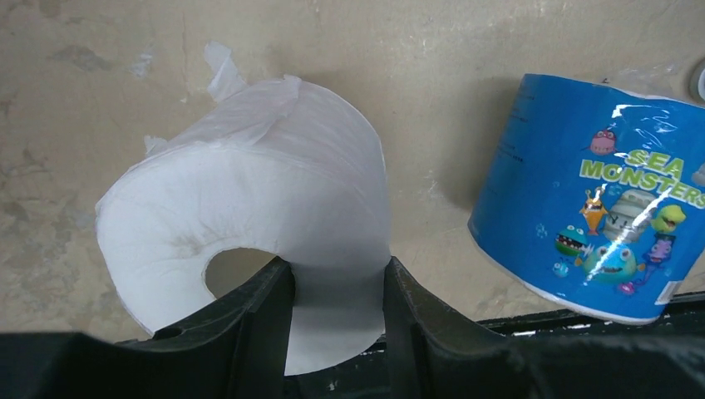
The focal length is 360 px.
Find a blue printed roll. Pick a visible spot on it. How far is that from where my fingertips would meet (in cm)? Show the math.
Where the fingertips would meet: at (339, 260), depth ≈ 14.8 cm
Blue printed roll: at (586, 222), depth ≈ 16.3 cm
Ahead = object depth - fingertip depth = 16.3 - 14.8 = 1.5 cm
Right of the fingertips ≈ 11.2 cm
Down from the fingertips ≈ -1.5 cm
Straight-line distance = sqrt(ahead^2 + right^2 + down^2) = sqrt(1.5^2 + 11.2^2 + (-1.5)^2) = 11.4 cm
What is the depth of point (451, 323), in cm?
7.8
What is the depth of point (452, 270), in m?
0.29
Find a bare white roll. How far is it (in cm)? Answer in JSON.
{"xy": [265, 180], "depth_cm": 11.3}
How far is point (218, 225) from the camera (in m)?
0.12
